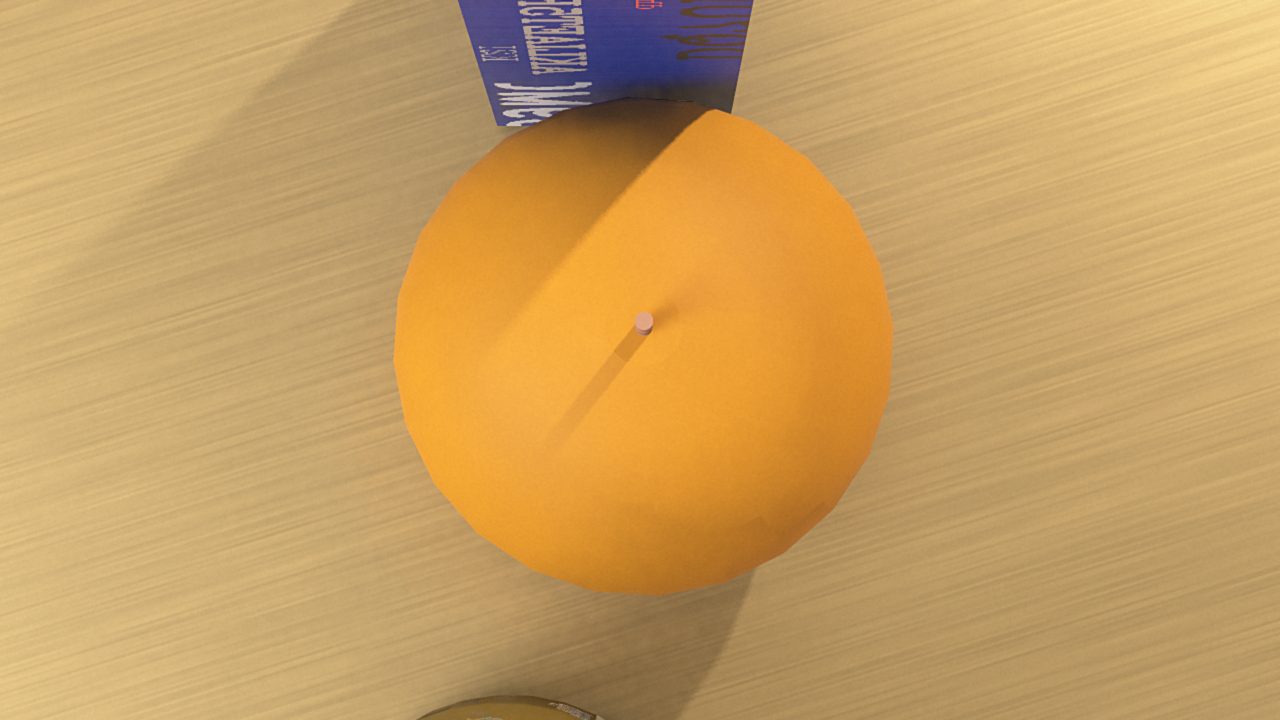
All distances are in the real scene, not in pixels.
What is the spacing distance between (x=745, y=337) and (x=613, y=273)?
0.82 inches

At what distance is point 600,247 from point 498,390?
0.025m

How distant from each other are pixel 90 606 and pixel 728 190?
13.5 centimetres

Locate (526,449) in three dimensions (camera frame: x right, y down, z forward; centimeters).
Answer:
(-1.6, 1.3, 41.0)

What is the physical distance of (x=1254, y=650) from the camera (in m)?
0.472

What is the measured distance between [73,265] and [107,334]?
0.013 m

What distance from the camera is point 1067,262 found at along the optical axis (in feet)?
1.564

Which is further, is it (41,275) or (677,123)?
(41,275)

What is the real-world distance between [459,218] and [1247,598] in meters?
0.149

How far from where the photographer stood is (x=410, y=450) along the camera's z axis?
0.474m

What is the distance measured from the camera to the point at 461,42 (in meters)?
0.479

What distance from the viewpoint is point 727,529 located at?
41.6cm

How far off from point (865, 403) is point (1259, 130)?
99 millimetres

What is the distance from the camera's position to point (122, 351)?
1.560 feet

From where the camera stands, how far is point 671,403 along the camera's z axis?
406 millimetres

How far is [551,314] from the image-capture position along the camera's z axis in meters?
0.407

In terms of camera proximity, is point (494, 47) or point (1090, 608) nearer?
point (494, 47)

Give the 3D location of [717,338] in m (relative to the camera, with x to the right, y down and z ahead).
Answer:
(0.011, -0.003, 0.406)

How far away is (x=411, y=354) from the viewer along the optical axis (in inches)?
16.70

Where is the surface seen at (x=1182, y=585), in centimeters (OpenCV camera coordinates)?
(8.9, 3.7, 47.3)

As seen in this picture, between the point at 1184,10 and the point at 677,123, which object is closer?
the point at 677,123
